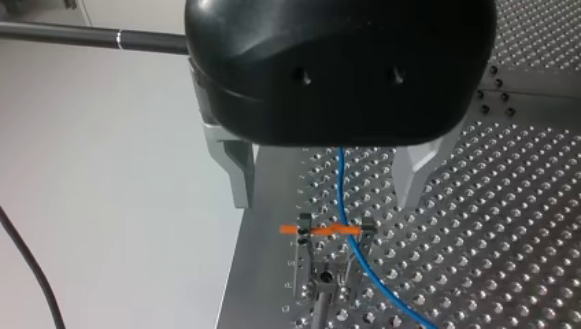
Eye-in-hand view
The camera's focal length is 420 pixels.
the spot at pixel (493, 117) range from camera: 48.9 cm
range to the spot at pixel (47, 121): 50.8 cm
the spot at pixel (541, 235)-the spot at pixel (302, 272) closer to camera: The spot at pixel (302, 272)
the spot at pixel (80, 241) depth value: 38.9 cm
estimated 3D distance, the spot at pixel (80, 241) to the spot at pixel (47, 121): 20.1 cm
